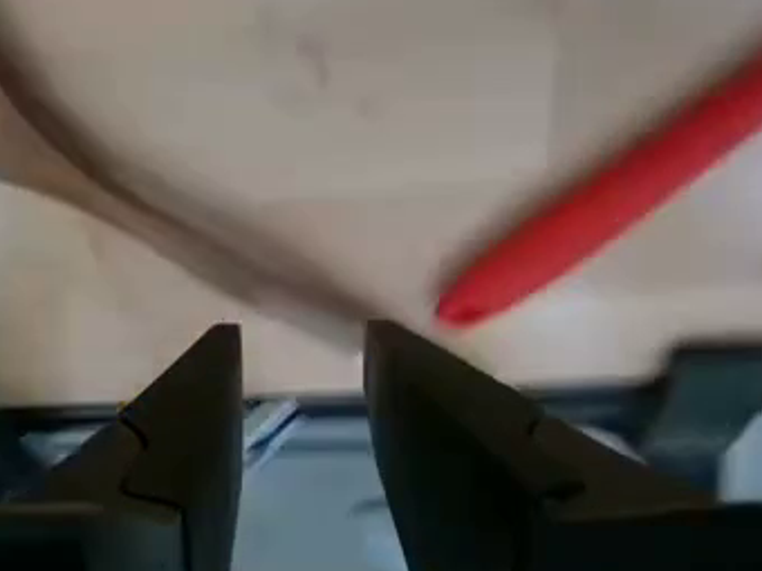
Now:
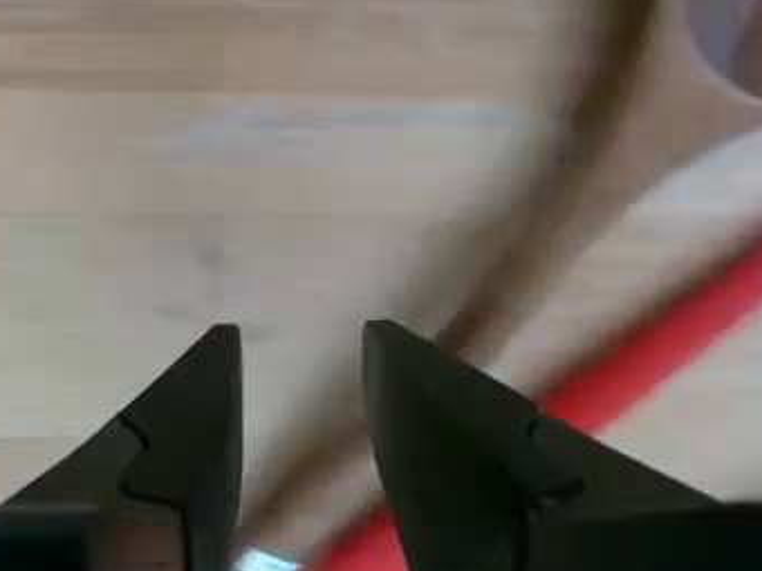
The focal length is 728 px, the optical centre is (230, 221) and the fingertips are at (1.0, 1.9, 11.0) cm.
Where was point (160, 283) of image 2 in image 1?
[266, 74]
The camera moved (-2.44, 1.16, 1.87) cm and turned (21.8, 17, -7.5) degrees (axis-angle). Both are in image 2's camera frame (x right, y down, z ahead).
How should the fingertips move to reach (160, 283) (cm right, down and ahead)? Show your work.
Same point in image 1: (266, 74)
Lens distortion: small
Without the rotation = (266, 74) rotated by (-21.8, -17, 7.5) degrees = (45, 347)
Shift in x = 45 - 160 = -115 px
Pixels from centre = 45 - 230 = -185 px
Depth = (focal length * move right - pixels from centre * move ahead) / shift = (728 * (-2.44) - (-185) * 1.87) / (-115) = (-1776.32 - (-345.95)) / (-115) = -1430.37 / (-115) = 12.4 cm
Right of the camera = (x - centre x) * depth / focal length = (160 - 230) * 12.4 / 728 = -1.2 cm
Down from the camera = (y - centre y) * depth / focal length = (283 - 221) * 12.4 / 728 = 1.1 cm
Offset = (right, down, depth) - fingertips = (-1.2, 1.1, 12.4) - (1.0, 1.9, 11.0) = (-2.2, -0.8, 1.4) cm
Would the fingertips close on that exact spot? no
